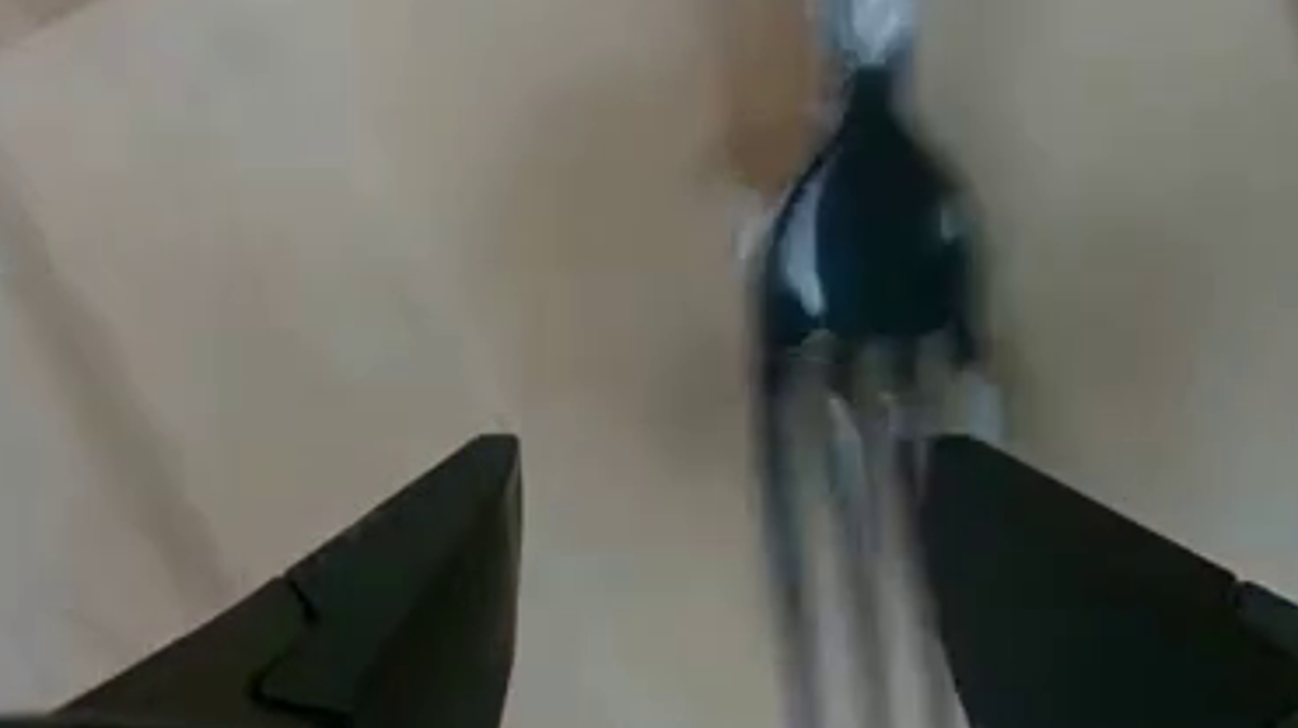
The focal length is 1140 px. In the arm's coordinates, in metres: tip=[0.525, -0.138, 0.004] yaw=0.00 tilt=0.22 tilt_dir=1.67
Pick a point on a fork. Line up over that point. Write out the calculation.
Fork: pixel (862, 309)
Going straight down, the gripper lands at: (744, 481)
Gap right in the picture: about 0.011 m
Gap up in the picture: about 0.018 m
Picture right, in the arm's axes = (cos(yaw), sin(yaw)) = (cos(0.00), sin(0.00)) = (1.000, 0.000)
Picture up, in the arm's axes = (-sin(yaw), cos(yaw)) = (0.000, 1.000)
Move = gap right * picture right + gap up * picture up = 0.011 * (1.000, 0.000) + 0.018 * (0.000, 1.000) = (0.011, 0.018) m
New position = tip + move = (0.525, -0.138) + (0.011, 0.018) = (0.536, -0.120) m
Distance to move = sqrt(0.011^2 + 0.018^2) = 0.021 m
Lined up before moving (within 0.02 m)? 0.021 >= 0.02, so no
